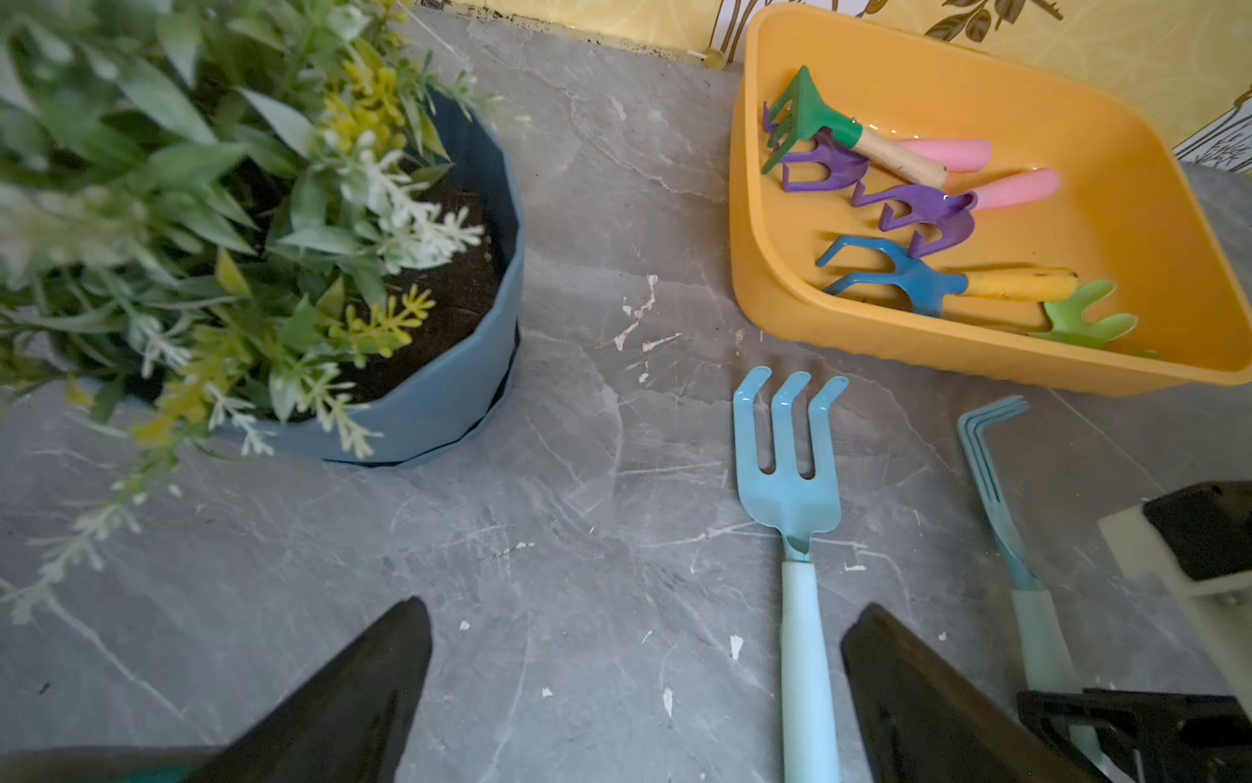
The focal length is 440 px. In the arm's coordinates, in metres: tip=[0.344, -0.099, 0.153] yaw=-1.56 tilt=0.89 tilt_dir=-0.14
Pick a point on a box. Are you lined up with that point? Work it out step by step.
Box: at (881, 347)
Going straight down, the gripper lands at: (578, 600)
Gap right in the image ≈ 0.180 m
Gap up in the image ≈ 0.133 m
Image right, in the arm's axes = (cos(yaw), sin(yaw)) = (cos(-1.56), sin(-1.56)) = (0.011, -1.000)
Image up, in the arm's axes = (-sin(yaw), cos(yaw)) = (1.000, 0.011)
Move = gap right × image right + gap up × image up = 0.180 × (0.011, -1.000) + 0.133 × (1.000, 0.011) = (0.135, -0.179) m
New position = tip + move = (0.344, -0.099) + (0.135, -0.179) = (0.479, -0.278) m
Length of the move = √(0.135² + (-0.179)²) = 0.224 m
Lined up (within 0.02 m)? 0.224 ≥ 0.02, so no
